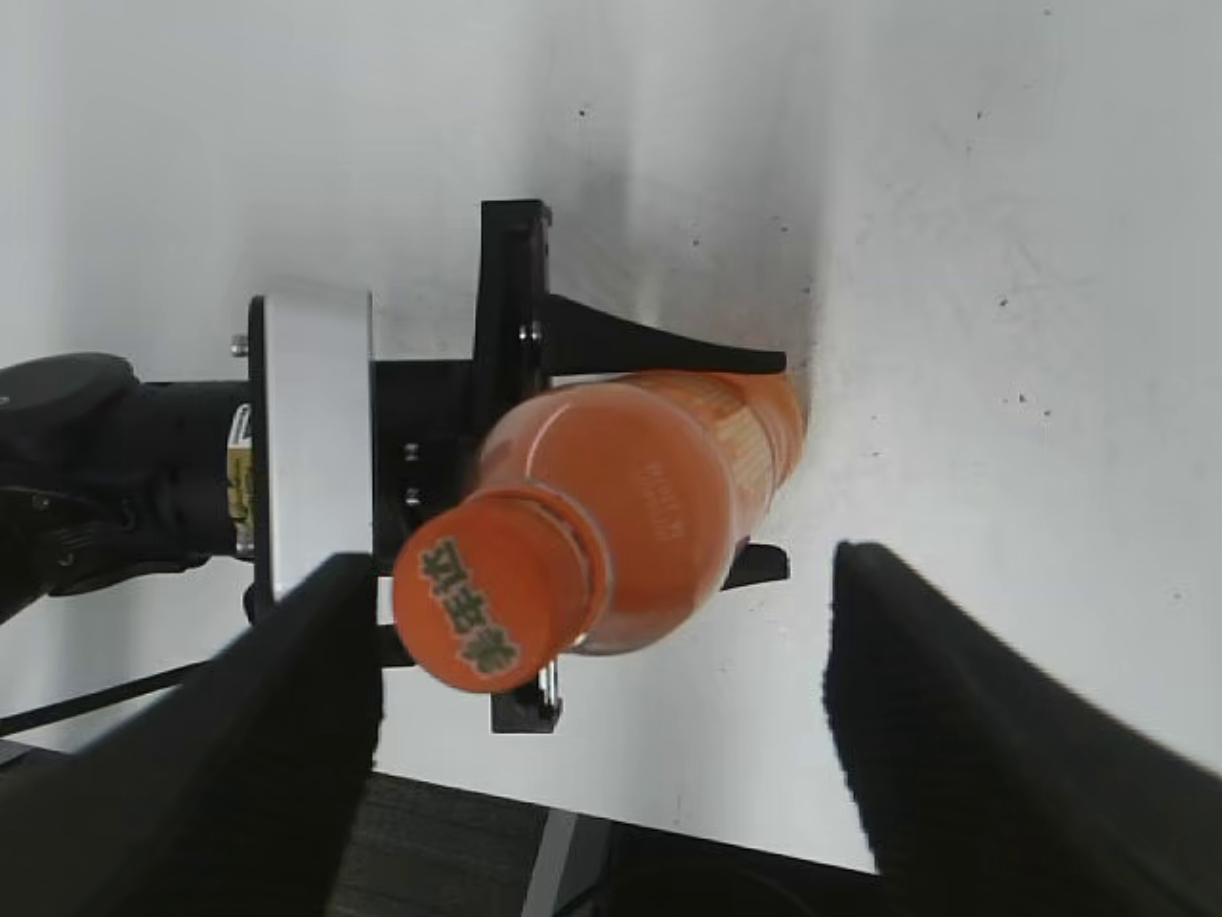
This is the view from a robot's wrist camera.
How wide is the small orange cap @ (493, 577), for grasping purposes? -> ~3.2 cm
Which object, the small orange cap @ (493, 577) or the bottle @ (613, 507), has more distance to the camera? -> the bottle
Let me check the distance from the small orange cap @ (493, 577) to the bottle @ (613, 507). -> ~3.5 cm
